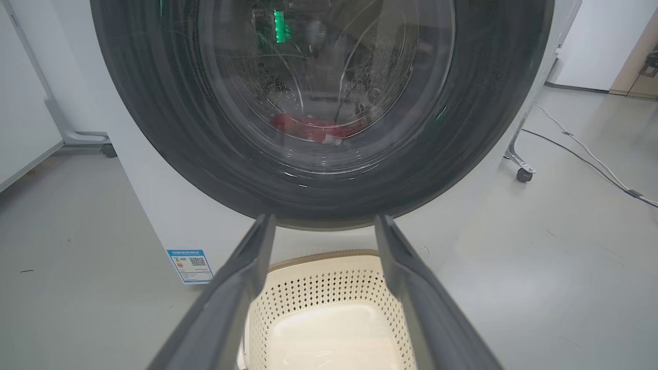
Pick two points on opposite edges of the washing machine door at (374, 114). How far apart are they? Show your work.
Real size ≈ 43.0 cm
Opposite edges: (130, 114), (514, 114)
Size in pixels = 514 − 130 = 384 px
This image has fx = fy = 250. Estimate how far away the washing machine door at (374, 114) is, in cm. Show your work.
Depth = focal length × real size / size in pixels = 250 × 43.0 / 384 = 28.0 cm
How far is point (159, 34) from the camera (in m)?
0.249
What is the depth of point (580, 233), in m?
0.742
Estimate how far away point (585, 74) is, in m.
2.320
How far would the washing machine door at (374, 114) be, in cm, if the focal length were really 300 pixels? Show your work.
Depth = focal length × real size / size in pixels = 300 × 43.0 / 384 = 33.6 cm
